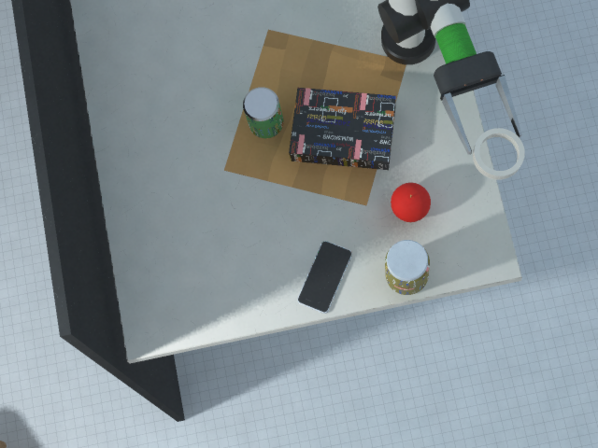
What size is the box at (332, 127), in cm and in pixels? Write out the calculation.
Physical span ≈ 20.5 cm
Edge pixels: (292, 123), (392, 133)
Apparent span = √((392 − 292)² + (133 − 123)²) = 100 px
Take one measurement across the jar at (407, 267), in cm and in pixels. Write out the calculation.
Physical span ≈ 8.4 cm
Edge pixels: (385, 267), (429, 267)
Apparent span = 429 − 385 = 44 px
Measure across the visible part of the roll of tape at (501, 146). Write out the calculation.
Physical span ≈ 10.3 cm
Edge pixels: (487, 176), (510, 130)
Apparent span = √((510 − 487)² + (176 − 130)²) = 51 px
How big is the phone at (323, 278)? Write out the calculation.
Physical span ≈ 14.0 cm
Edge pixels: (311, 308), (338, 245)
Apparent span = √((338 − 311)² + (308 − 245)²) = 69 px
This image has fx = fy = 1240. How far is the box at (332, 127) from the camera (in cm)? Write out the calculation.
Distance from the camera = focal length × physical span ÷ apparent span = 1240 × 20.5 ÷ 100 = 254.2 cm
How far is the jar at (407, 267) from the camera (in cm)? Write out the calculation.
Distance from the camera = focal length × physical span ÷ apparent span = 1240 × 8.4 ÷ 44 = 236.7 cm
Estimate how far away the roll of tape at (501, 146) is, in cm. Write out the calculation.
Distance from the camera = focal length × physical span ÷ apparent span = 1240 × 10.3 ÷ 51 = 250.4 cm
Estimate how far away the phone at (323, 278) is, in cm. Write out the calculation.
Distance from the camera = focal length × physical span ÷ apparent span = 1240 × 14.0 ÷ 69 = 251.6 cm
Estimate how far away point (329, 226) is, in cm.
254.0
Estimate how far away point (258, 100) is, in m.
2.510
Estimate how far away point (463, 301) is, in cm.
331.3
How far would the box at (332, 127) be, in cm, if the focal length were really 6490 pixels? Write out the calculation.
Distance from the camera = focal length × physical span ÷ apparent span = 6490 × 20.5 ÷ 100 = 1330.5 cm
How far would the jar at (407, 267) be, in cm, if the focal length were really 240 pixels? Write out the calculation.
Distance from the camera = focal length × physical span ÷ apparent span = 240 × 8.4 ÷ 44 = 45.8 cm
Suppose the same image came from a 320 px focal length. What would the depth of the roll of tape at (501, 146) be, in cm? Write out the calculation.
Distance from the camera = focal length × physical span ÷ apparent span = 320 × 10.3 ÷ 51 = 64.6 cm
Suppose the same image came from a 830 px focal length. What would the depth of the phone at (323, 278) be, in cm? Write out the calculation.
Distance from the camera = focal length × physical span ÷ apparent span = 830 × 14.0 ÷ 69 = 168.4 cm
